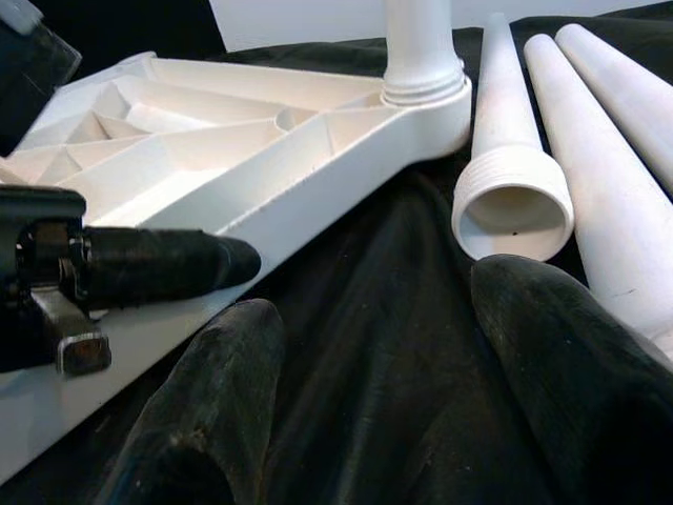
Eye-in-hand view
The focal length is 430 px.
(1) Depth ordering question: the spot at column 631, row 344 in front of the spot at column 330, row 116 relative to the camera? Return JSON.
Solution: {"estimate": true}
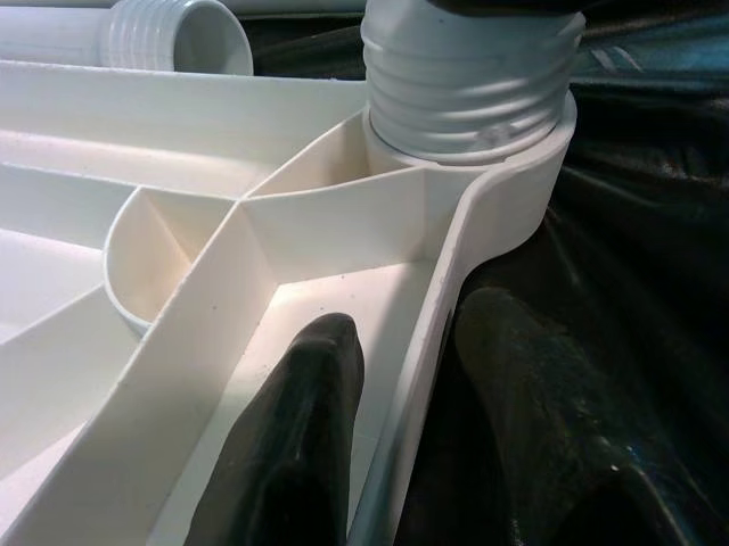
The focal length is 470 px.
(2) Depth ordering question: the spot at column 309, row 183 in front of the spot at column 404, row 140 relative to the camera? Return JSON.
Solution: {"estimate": false}
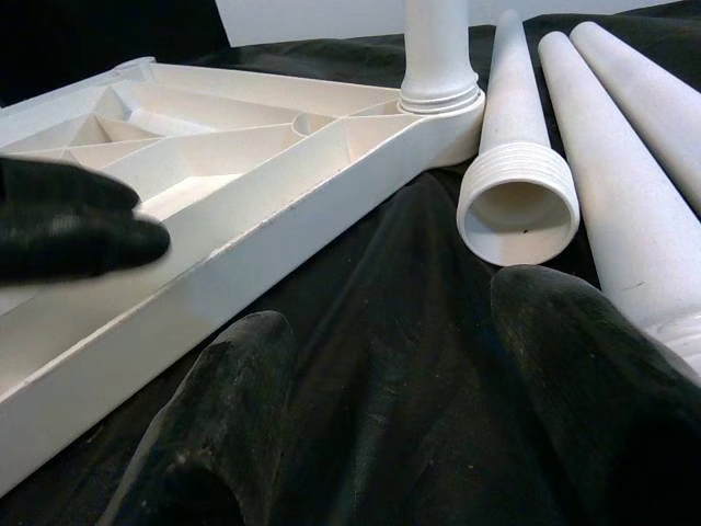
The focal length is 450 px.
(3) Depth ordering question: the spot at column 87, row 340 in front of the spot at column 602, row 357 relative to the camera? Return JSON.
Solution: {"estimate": false}
